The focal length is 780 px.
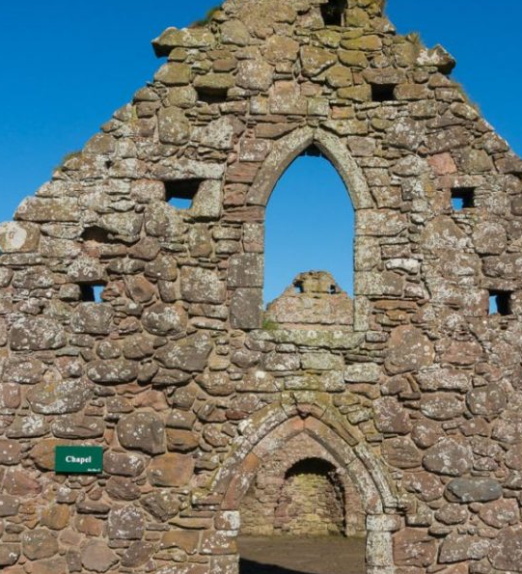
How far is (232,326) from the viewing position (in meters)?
7.91

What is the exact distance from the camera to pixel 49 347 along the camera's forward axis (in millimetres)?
7954

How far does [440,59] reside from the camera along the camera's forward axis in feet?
27.2

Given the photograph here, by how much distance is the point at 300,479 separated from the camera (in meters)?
20.9

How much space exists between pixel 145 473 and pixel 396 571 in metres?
2.62

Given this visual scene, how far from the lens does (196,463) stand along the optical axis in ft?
25.2

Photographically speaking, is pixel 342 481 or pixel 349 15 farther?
pixel 342 481

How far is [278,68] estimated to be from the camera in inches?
331

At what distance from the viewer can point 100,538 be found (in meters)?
7.59

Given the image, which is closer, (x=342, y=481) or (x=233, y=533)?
(x=233, y=533)

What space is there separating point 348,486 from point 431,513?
13.6m

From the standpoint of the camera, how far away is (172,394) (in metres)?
7.81

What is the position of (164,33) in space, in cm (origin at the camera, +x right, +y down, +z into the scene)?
(-101, -268, 844)

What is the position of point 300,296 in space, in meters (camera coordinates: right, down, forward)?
(1.03, 0.25, 20.20)

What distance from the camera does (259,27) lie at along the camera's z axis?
27.9 feet

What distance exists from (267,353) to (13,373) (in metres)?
2.53

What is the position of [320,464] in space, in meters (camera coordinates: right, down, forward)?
(1.57, 4.67, 20.30)

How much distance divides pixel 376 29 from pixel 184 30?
206cm

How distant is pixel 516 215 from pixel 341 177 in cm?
188

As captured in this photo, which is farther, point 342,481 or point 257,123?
point 342,481

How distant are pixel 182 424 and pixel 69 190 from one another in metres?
2.67
